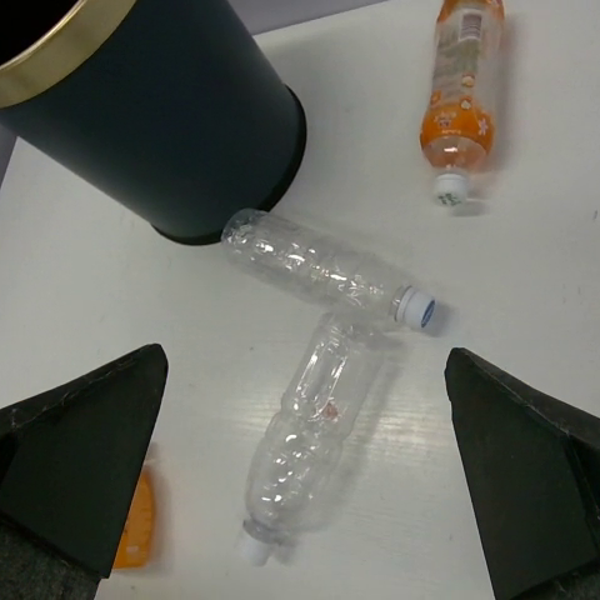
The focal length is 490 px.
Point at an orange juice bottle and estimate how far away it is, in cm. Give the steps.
Position in the image: (456, 136)
Opposite edges: (430, 97), (494, 104)
Size in the image = sqrt((494 - 430)^2 + (104 - 97)^2) = 64 px
True size ≈ 5.5 cm
Depth = focal length * true size / size in the image = 490 * 5.5 / 64 = 42.1 cm
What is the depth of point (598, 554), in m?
0.07
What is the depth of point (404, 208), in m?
0.47
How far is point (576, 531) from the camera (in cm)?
7.2
